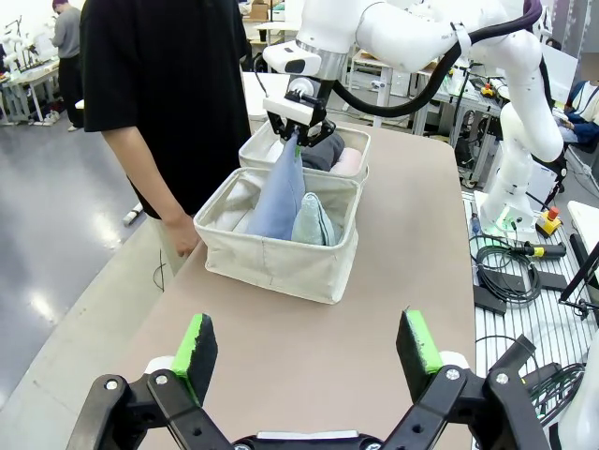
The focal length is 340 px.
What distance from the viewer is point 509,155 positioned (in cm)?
89.0

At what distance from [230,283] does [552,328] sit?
84.6 cm

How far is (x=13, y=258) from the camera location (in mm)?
1804

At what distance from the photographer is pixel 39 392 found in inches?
45.23

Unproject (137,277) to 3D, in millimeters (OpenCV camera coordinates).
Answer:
(-905, 270, 1748)

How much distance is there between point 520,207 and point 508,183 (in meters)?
0.10

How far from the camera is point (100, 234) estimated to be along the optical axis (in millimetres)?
2017

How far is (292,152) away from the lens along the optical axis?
0.61 meters

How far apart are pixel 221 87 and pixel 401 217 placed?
0.53 meters

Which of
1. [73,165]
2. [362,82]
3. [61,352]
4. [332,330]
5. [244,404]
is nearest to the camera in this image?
[244,404]

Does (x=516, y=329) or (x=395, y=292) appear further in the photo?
(x=516, y=329)

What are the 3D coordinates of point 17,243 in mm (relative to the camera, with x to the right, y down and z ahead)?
(-2105, 108, 1914)

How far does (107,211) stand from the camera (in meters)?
2.20

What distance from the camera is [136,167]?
680mm

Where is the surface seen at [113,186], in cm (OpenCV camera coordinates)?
(-148.8, -34.4, 244.4)

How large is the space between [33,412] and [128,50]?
5.263 ft

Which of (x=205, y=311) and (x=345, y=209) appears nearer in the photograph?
(x=205, y=311)

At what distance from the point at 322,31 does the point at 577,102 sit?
8.710 feet

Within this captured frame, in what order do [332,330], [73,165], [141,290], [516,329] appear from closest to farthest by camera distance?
[332,330], [516,329], [141,290], [73,165]

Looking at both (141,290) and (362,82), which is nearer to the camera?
(141,290)

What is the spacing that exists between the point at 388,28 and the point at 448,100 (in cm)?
186.5

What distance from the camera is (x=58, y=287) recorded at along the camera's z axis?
5.460ft

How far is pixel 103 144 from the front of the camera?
117.63 inches
